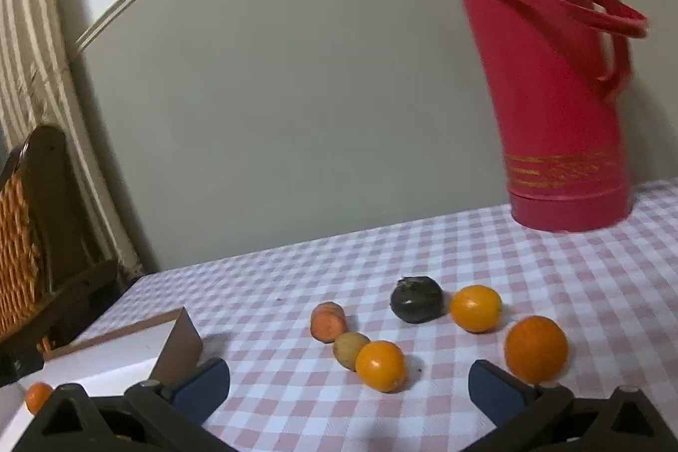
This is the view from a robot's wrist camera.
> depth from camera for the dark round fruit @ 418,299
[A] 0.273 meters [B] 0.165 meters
[A]
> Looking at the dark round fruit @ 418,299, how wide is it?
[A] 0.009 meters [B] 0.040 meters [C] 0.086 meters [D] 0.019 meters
[B]
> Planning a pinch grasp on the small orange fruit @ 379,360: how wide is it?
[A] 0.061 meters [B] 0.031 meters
[B]
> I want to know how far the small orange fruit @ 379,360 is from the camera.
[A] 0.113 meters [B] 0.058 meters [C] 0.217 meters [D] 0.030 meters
[C]
